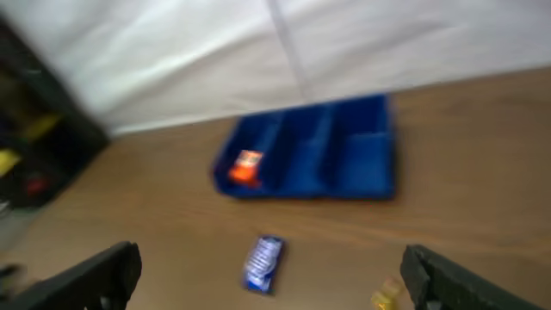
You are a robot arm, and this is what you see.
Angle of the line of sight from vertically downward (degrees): 52 degrees
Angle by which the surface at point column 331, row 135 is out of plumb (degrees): 1 degree
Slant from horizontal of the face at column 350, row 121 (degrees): 83 degrees
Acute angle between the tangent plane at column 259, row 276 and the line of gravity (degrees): 85 degrees
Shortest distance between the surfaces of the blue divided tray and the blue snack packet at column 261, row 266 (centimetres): 7.1 cm
